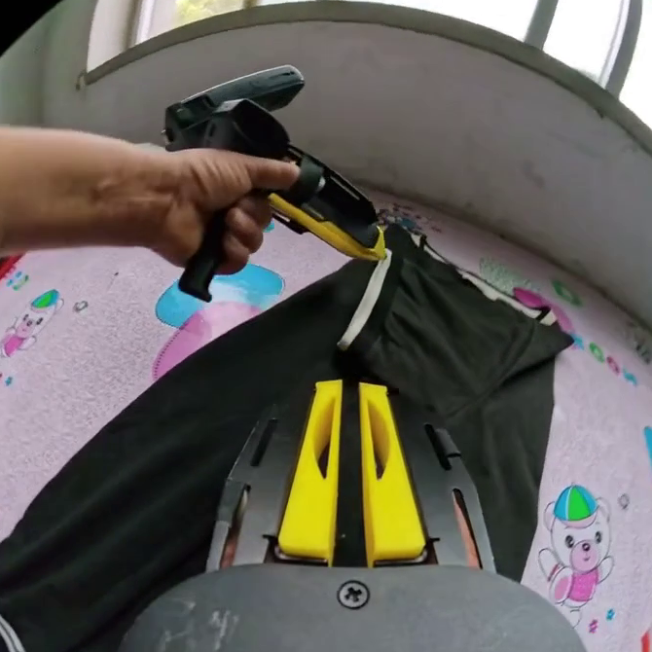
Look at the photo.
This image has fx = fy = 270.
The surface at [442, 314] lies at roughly 314 millimeters from the camera.
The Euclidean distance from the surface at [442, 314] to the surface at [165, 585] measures 375 millimeters.
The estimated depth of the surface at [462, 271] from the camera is 443 millimeters.
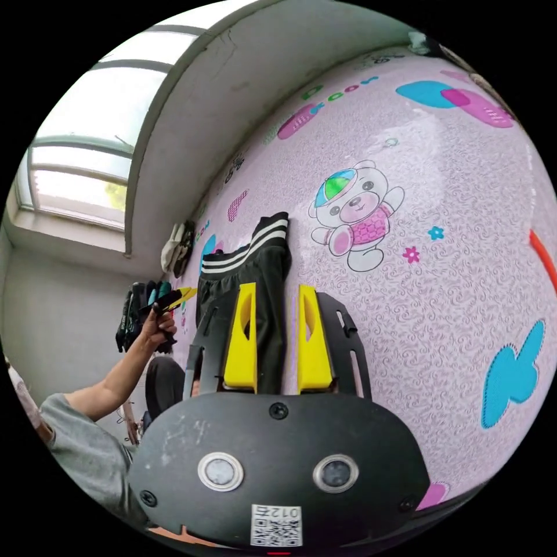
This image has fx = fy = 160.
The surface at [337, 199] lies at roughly 200 millimeters from the camera.
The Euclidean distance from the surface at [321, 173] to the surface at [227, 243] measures 302 millimeters.
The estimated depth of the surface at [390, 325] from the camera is 133 millimeters.
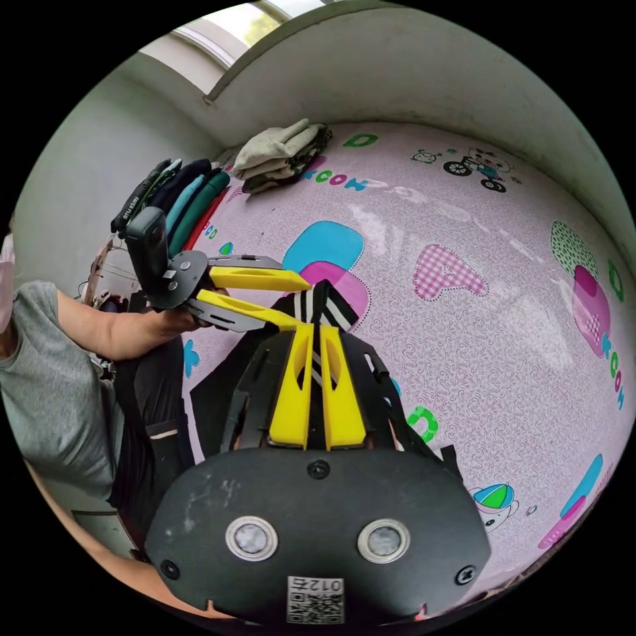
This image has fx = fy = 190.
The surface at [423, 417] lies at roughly 192 millimeters from the camera.
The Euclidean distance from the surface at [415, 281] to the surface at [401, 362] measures 114 millimeters.
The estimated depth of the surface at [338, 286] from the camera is 287 millimeters.
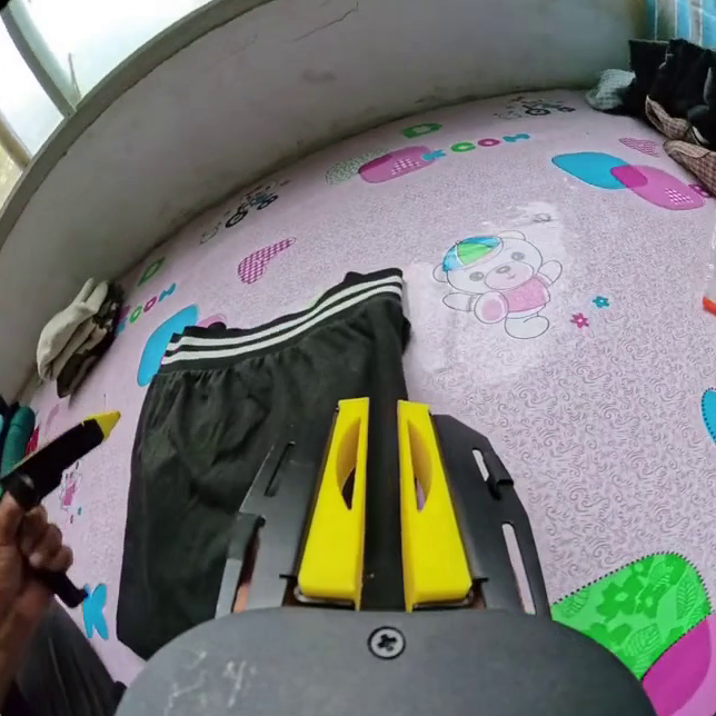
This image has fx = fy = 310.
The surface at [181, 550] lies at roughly 234 millimeters from the camera.
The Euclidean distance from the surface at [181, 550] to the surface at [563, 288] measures 448 millimeters.
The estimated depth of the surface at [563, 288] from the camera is 264 millimeters.
